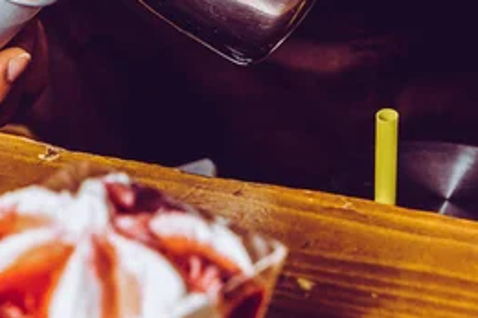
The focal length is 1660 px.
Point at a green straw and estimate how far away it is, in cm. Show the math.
Location: (386, 157)
Endpoints: (385, 203), (386, 109)
Apparent span = sqrt((386 - 385)^2 + (203 - 109)^2) = 94 px
Real span ≈ 3.7 cm
Distance from the camera = focal length * real span / apparent span = 1660 * 3.7 / 94 = 65.3 cm
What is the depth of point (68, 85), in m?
1.042
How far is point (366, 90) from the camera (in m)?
0.968
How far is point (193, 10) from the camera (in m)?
0.624
